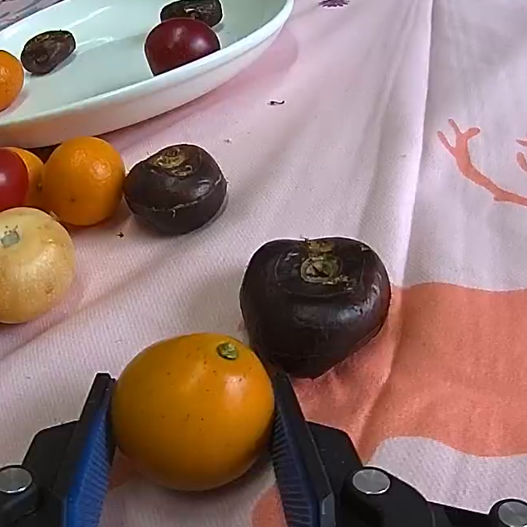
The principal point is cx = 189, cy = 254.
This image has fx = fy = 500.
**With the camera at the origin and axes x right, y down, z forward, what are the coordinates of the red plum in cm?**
(-0.6, -11.0, 23.5)

